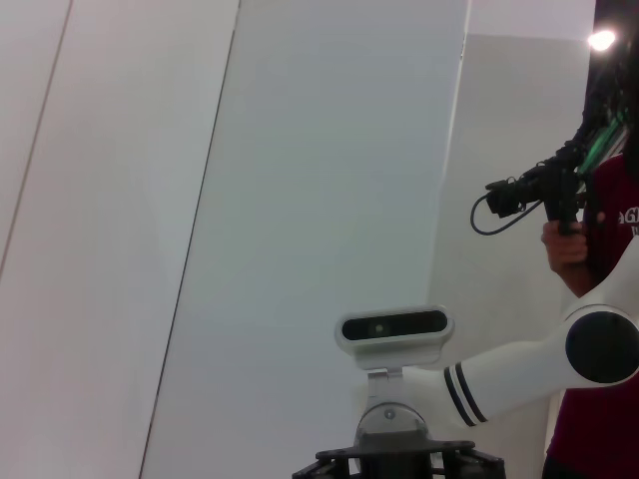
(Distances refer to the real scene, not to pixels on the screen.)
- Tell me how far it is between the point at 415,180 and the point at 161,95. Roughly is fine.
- roughly 0.41 metres
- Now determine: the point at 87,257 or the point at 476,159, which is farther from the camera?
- That would be the point at 476,159.
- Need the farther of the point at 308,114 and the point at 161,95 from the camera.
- It's the point at 308,114.
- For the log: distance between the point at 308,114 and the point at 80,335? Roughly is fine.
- About 0.50 metres apart.
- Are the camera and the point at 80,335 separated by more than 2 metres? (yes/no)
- no
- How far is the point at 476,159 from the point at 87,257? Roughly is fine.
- Looks like 1.43 metres.
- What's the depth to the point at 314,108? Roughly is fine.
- The point at 314,108 sits about 1.01 metres away.
